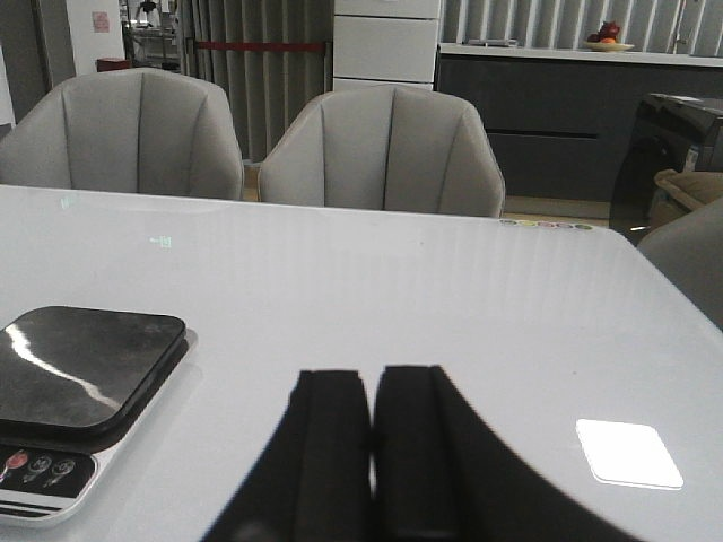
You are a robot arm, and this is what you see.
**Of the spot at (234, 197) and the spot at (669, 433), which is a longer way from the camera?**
The spot at (234, 197).

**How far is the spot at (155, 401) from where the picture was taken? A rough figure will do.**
About 39cm.

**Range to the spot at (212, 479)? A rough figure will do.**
About 35cm.

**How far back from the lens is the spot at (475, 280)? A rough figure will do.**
About 65cm.

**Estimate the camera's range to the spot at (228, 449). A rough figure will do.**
About 38cm.

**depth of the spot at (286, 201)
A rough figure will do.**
About 112cm.

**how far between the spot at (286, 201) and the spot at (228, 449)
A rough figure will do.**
About 78cm.

